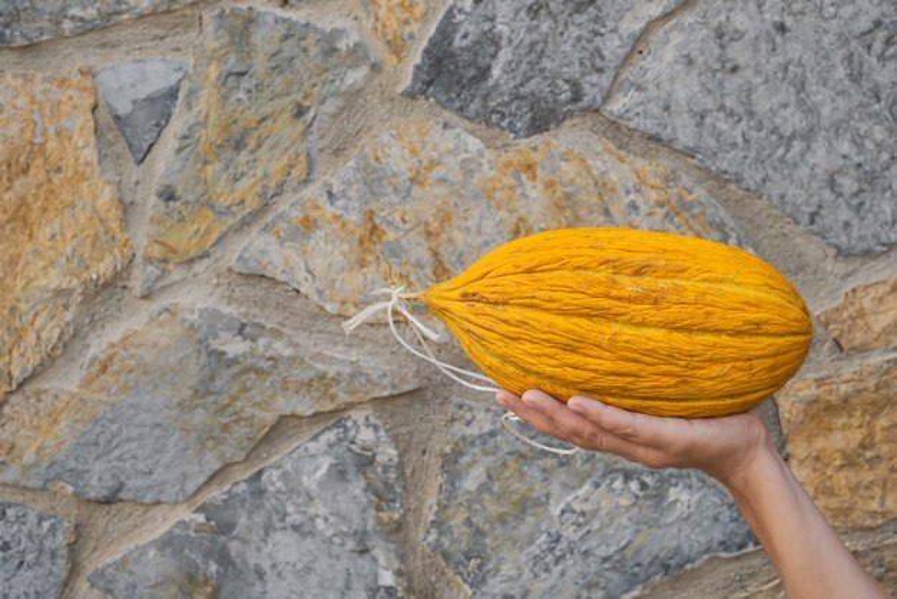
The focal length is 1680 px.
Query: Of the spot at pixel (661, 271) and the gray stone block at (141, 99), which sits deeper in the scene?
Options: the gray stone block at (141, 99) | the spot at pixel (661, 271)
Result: the gray stone block at (141, 99)
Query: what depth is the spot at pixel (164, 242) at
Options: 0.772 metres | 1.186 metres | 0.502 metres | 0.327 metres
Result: 1.186 metres
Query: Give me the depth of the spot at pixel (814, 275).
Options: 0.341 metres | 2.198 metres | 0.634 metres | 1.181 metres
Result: 1.181 metres
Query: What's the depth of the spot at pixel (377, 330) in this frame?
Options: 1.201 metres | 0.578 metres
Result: 1.201 metres
